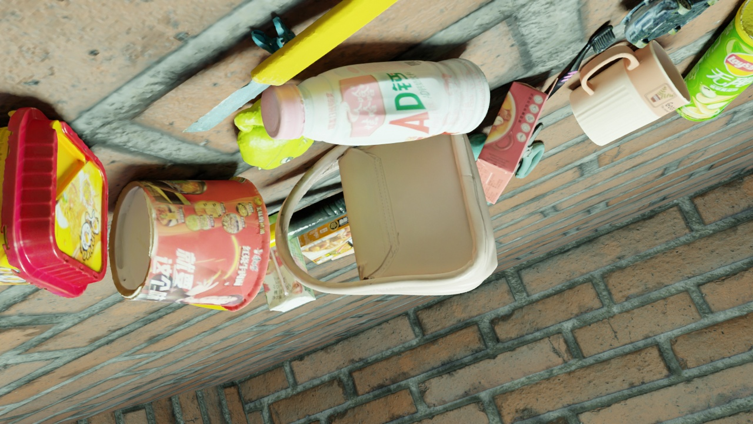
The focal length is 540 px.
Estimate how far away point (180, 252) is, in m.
0.466
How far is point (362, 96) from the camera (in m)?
0.414
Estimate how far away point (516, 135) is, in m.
0.607
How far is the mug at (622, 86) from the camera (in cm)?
63.0
